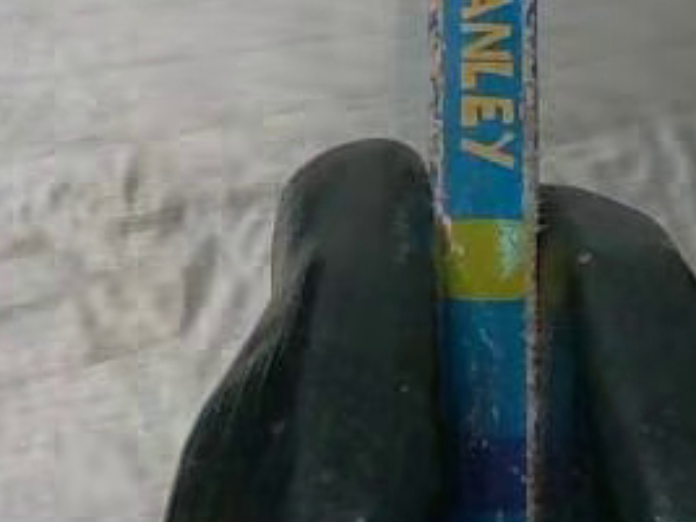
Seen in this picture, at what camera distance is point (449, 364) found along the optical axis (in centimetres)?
7.3

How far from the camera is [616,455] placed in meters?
0.064

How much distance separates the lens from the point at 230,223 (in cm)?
68.7

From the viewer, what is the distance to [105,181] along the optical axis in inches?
27.54

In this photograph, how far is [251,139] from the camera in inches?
29.96

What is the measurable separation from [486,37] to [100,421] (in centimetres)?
49.9

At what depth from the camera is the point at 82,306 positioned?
608 millimetres

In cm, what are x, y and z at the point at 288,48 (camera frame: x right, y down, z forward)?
(-4.9, -17.6, 87.4)

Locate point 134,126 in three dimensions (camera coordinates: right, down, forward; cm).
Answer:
(-15.0, -9.5, 75.2)

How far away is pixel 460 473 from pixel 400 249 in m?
0.016

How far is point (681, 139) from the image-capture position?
0.866 meters

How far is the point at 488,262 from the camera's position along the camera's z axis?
7.5 cm

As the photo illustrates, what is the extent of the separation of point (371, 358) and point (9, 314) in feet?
1.842

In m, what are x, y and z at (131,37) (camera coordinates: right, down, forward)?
(-0.172, -0.178, 0.844)

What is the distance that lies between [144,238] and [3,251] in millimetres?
81

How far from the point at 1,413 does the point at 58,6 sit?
0.430 m

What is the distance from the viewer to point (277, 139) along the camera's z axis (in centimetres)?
76.7
